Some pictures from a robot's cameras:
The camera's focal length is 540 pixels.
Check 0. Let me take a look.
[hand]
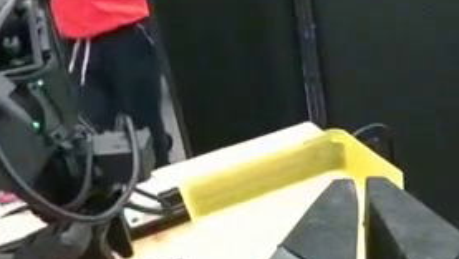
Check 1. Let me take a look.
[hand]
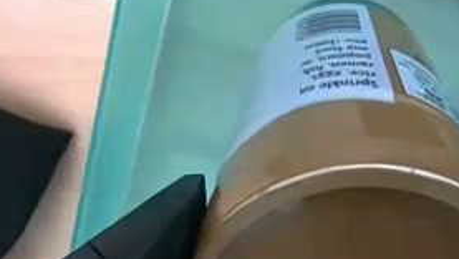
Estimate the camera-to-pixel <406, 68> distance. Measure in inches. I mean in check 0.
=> 58.6 inches
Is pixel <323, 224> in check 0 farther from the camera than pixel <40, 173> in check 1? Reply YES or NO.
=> NO
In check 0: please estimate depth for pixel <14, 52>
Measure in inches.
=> 17.5 inches
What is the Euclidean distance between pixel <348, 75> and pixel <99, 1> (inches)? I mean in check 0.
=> 32.8 inches
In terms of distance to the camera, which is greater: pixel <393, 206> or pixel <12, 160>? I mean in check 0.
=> Pixel <12, 160>
